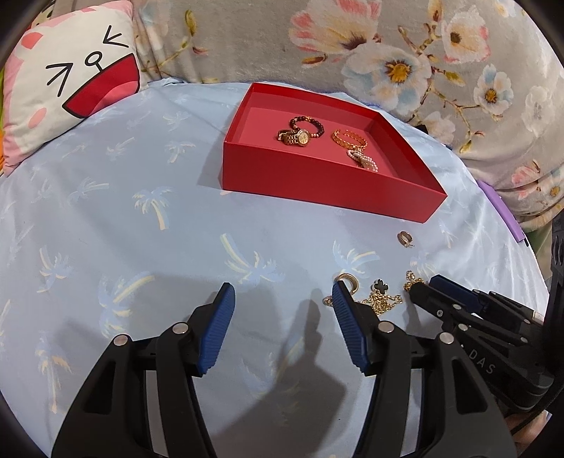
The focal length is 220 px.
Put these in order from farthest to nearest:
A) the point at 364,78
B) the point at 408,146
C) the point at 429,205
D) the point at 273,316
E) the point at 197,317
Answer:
the point at 364,78 > the point at 408,146 > the point at 429,205 > the point at 273,316 > the point at 197,317

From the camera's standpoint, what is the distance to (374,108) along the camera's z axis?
40.6 centimetres

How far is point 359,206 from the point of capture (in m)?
0.21

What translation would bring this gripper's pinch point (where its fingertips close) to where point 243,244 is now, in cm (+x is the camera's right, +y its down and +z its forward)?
(-2.8, -2.3, 2.4)

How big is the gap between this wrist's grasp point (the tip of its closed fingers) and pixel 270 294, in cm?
1.0

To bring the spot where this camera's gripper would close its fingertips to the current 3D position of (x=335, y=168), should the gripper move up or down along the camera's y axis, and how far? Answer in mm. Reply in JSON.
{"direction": "up", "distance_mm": 85}

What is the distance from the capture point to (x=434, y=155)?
1.227ft

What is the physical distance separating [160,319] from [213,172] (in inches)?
5.73

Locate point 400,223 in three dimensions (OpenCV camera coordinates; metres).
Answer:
(0.131, -0.006, 0.215)

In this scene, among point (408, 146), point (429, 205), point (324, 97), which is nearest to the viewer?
point (429, 205)

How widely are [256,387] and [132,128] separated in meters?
0.34

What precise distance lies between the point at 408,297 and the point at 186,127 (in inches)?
12.59

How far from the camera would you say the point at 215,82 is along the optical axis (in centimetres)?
41.1

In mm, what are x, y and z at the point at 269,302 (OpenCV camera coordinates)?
(-8, 46, 129)

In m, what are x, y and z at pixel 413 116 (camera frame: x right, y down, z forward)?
(0.356, -0.304, 0.451)

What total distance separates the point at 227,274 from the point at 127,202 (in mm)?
114

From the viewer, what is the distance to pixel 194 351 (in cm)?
6.5

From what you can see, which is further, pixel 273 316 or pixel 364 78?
pixel 364 78

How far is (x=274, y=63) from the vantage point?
1.250 feet

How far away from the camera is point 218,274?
13.4cm

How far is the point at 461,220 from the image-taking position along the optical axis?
0.878 ft

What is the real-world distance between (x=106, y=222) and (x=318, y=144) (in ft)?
0.90

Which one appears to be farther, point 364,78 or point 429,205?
point 364,78

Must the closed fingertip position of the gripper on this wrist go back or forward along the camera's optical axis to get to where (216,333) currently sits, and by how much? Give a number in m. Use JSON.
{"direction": "back", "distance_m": 0.049}

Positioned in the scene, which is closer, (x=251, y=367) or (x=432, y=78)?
(x=251, y=367)

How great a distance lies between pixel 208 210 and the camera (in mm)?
168
